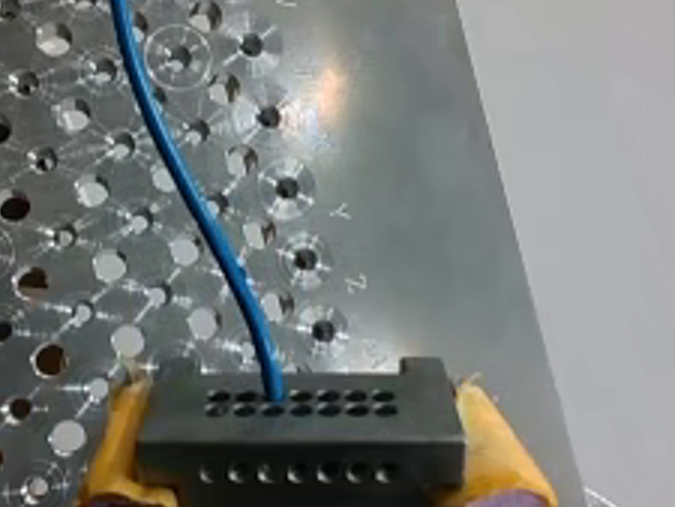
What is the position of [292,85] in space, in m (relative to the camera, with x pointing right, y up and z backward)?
(-0.012, 0.046, -0.248)

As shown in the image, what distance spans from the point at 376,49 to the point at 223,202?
0.062m

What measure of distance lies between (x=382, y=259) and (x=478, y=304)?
0.099 feet

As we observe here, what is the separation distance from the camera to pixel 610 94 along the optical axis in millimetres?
285

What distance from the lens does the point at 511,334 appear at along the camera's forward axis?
0.255 meters

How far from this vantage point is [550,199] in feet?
0.900

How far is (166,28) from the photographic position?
24.0 cm

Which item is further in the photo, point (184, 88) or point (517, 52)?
point (517, 52)

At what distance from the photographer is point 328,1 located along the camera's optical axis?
254 mm

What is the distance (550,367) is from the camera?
0.269m

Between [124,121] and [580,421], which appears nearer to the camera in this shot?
[124,121]

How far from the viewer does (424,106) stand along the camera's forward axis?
0.257 metres

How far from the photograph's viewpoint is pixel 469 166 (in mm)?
259

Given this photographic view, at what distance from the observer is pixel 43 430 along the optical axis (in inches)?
8.59

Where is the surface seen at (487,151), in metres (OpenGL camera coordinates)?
(0.042, 0.029, -0.261)

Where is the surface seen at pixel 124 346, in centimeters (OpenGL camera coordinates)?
(-5.4, -2.4, -22.6)

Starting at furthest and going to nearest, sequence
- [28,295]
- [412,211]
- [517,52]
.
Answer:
1. [517,52]
2. [412,211]
3. [28,295]

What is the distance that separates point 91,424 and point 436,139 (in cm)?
12.2

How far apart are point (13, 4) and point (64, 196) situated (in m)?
0.052

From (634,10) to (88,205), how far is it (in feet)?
0.587

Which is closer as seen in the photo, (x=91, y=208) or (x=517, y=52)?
(x=91, y=208)

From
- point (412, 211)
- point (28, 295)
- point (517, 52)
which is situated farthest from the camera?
point (517, 52)

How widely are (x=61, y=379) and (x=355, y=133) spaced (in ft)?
0.336
